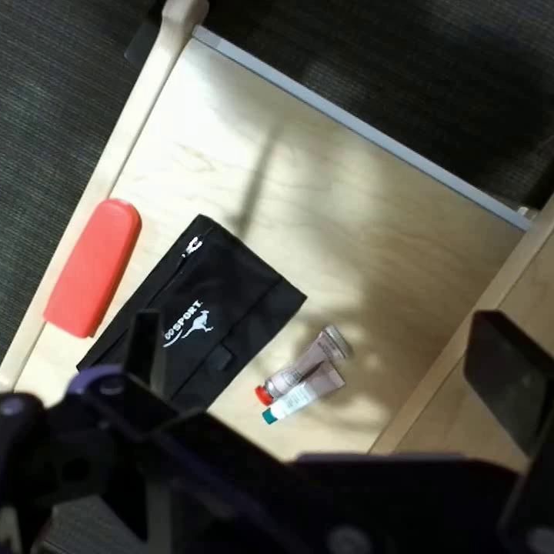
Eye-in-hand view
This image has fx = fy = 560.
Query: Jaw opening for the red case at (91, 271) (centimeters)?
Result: I'd say 4.3cm.
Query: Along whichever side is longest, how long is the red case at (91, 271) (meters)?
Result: Maybe 0.114m.
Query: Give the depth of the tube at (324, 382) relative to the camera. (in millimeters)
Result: Close to 441mm.
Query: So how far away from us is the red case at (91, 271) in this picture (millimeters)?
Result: The red case at (91, 271) sits about 437mm away.
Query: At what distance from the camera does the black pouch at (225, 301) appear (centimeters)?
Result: Maybe 43.0cm.
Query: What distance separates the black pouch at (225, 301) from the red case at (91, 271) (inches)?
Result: Around 4.2in, point to point.
